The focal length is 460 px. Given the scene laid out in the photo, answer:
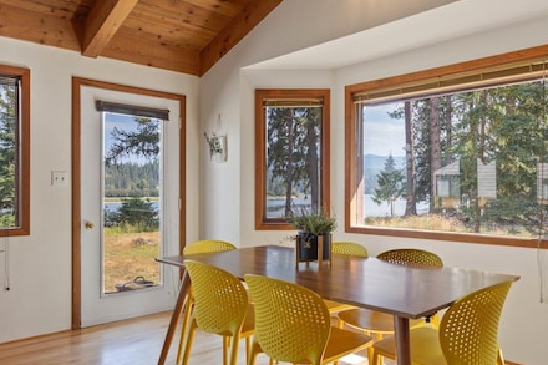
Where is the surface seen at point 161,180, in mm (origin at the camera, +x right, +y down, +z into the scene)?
(-1055, -18, 4408)

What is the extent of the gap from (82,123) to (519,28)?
134 inches

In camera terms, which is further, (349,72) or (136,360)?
(349,72)

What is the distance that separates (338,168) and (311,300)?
96.0 inches

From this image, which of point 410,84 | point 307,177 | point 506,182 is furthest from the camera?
point 307,177

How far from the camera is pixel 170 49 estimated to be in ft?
14.7

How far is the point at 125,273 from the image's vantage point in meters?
4.17

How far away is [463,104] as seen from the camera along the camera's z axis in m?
3.29

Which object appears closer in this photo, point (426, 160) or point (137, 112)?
point (426, 160)

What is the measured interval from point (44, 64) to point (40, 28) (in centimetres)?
27

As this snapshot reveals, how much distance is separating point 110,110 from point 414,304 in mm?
3330

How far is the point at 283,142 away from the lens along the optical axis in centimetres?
427

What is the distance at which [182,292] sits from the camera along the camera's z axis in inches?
107

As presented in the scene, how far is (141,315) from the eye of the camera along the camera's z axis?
4.23m

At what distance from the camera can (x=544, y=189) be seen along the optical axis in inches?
111

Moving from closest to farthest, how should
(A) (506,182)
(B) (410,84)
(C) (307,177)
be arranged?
(A) (506,182)
(B) (410,84)
(C) (307,177)

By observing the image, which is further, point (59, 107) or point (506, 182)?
point (59, 107)

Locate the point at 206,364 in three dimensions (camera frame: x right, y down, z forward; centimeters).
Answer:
(-44, 119, 299)

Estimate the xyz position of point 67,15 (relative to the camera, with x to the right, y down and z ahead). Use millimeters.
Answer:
(-1647, -1337, 3871)

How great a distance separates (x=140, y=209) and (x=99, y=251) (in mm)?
503

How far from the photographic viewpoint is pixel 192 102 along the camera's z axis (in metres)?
4.64

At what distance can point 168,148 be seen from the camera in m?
4.45

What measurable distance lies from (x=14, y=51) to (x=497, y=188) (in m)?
3.70
